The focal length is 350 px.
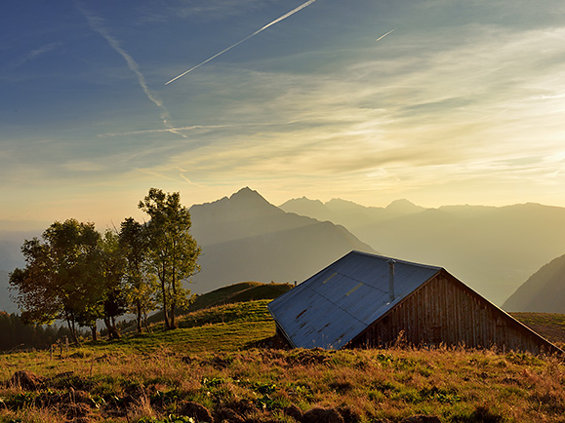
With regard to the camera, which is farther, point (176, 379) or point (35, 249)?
point (35, 249)

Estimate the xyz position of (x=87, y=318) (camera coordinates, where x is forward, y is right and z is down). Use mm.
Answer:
(43590, -24325, 13393)

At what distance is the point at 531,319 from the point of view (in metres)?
47.9

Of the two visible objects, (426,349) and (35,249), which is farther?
(35,249)

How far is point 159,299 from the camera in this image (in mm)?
44898

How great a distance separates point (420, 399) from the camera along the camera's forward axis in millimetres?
9670

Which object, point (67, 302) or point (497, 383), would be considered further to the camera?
point (67, 302)

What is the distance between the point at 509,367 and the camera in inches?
531

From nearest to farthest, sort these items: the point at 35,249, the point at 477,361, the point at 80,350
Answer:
the point at 477,361 < the point at 80,350 < the point at 35,249

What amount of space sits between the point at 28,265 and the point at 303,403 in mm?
43020

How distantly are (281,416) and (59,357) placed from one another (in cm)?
2653

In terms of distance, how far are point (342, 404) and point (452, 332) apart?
637 inches

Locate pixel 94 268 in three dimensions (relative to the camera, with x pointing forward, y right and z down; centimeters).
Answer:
(4162, -2241, 686)

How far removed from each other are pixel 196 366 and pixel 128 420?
5.44 meters

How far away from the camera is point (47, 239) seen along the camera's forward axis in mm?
41120

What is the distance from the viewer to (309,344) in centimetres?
2204

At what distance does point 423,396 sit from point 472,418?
1634 millimetres

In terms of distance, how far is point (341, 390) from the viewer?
10406 millimetres

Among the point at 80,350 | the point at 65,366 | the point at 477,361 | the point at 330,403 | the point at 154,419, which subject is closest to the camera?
the point at 154,419

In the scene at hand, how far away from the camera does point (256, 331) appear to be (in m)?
36.9

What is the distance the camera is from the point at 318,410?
319 inches

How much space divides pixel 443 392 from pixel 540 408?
230cm

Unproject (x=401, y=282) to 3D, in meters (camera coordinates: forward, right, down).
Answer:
(23.13, 7.92, 4.74)
